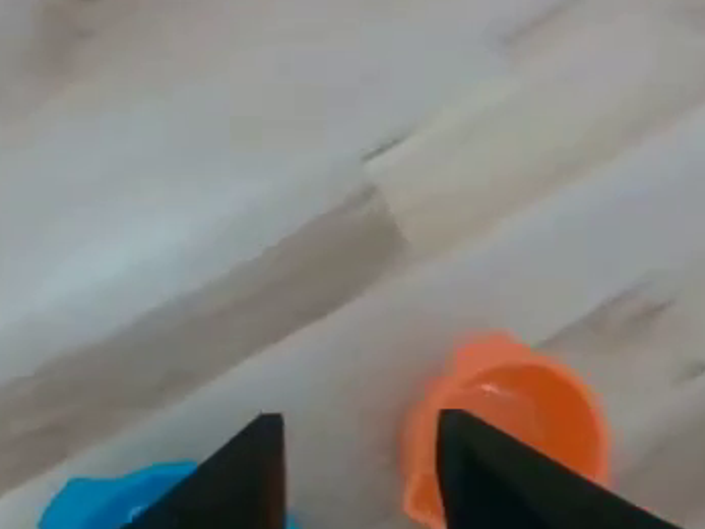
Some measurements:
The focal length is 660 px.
Operator: Could you tell me how far to the left or right the orange measuring cup near x=504, y=381 is from the fingers (m)? Roughly is fine. Use signs: + is right.
Robot: +0.05
Operator: Report the depth value at the orange measuring cup near x=504, y=381. [m] Roughly is fine.
Robot: 0.20
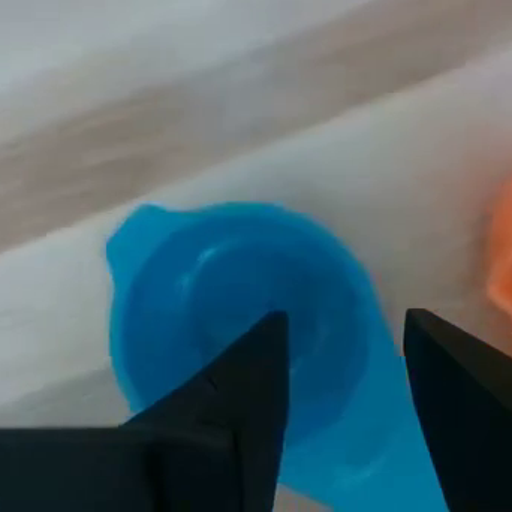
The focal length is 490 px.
Operator: Could you tell me how far to the left or right the light blue cup near x=219, y=264 is from the fingers (m)? Roughly is fine. Count right as positive.
Robot: -0.03
Operator: Report the depth value at the light blue cup near x=219, y=264. [m] Roughly is fine.
Robot: 0.14
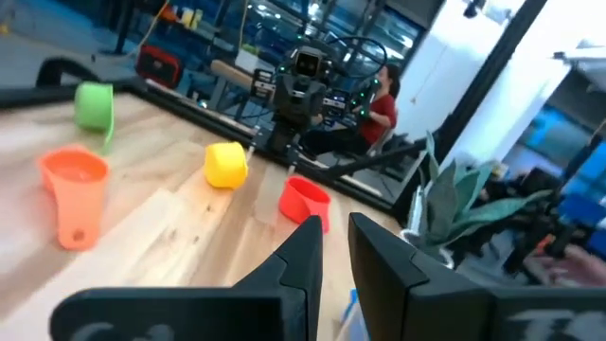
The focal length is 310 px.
Operator: Report the depth value at the red cup near x=304, y=199. [m] Roughly is fine.
Robot: 0.52
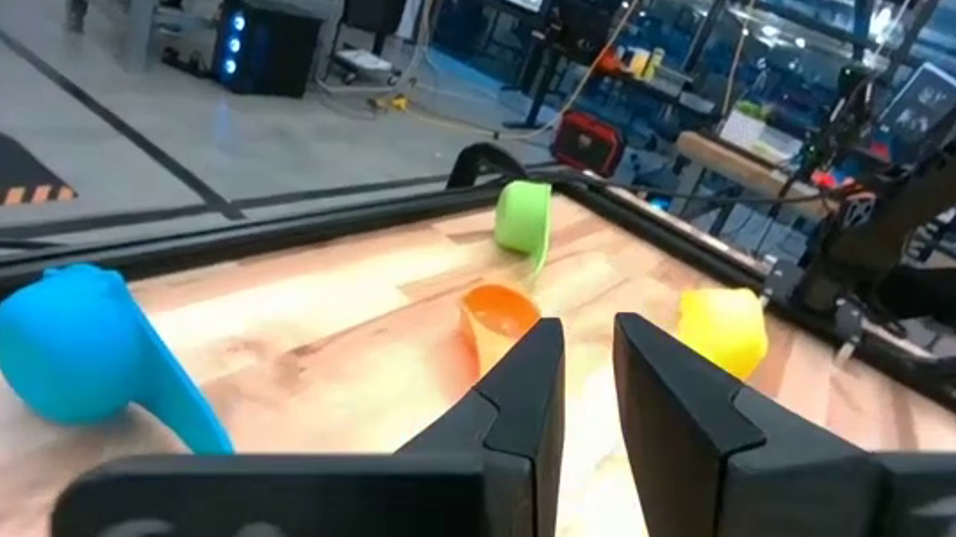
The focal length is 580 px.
Operator: Report the depth value at the light blue cup near x=86, y=359. [m] Roughly is fine.
Robot: 0.23
